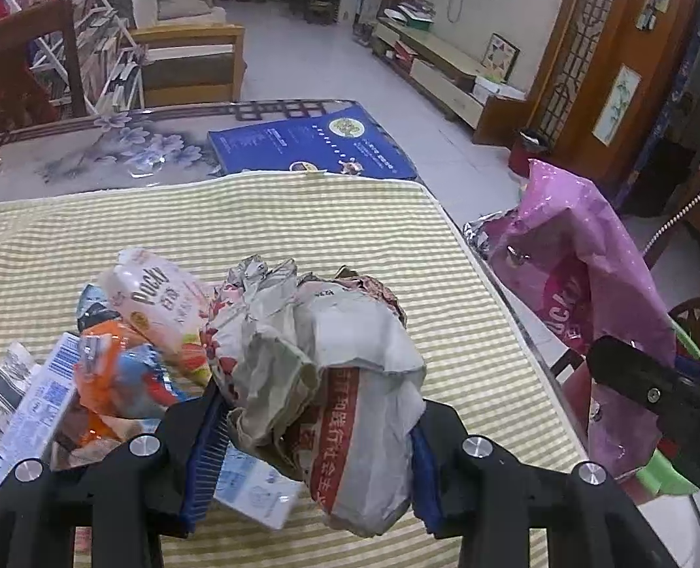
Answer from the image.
Please compute the straight-line distance between the surface at (114, 217) and the surface at (120, 29).
A: 0.92 m
B: 1.52 m
B: 1.52 m
Please compute the straight-line distance between the surface at (495, 108) and the surface at (538, 390).
A: 2.39 m
B: 0.88 m
C: 0.53 m
D: 1.45 m
A: 2.39 m
Please compute the straight-line distance between the surface at (354, 111) and the surface at (468, 143).
A: 0.51 m
B: 1.02 m
C: 2.05 m
C: 2.05 m
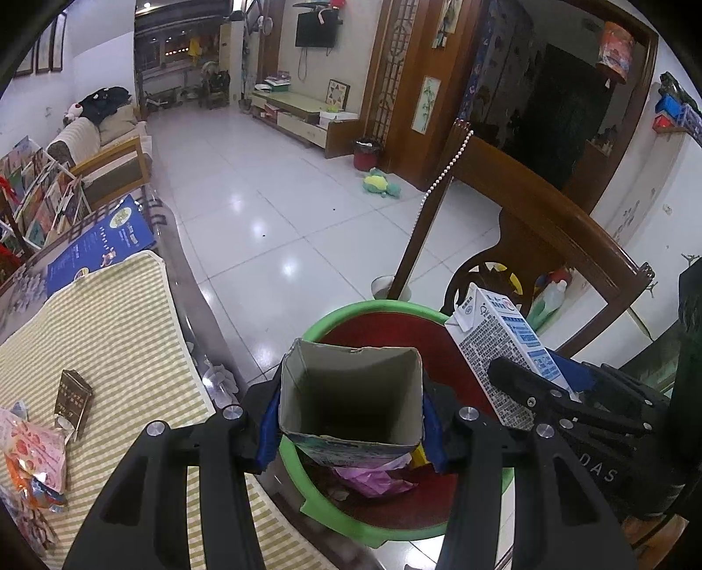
Please compute the straight-line distance between the surface at (140, 159) and the surface at (344, 128).
A: 0.85 m
B: 1.66 m
B: 1.66 m
Please compute the straight-line distance between the surface at (270, 169) and the surface at (480, 258).
A: 0.97 m
B: 2.03 m
B: 2.03 m
Please compute the straight-line distance between the surface at (426, 87) and the surface at (267, 128).
A: 3.18 m
B: 1.96 m
B: 1.96 m
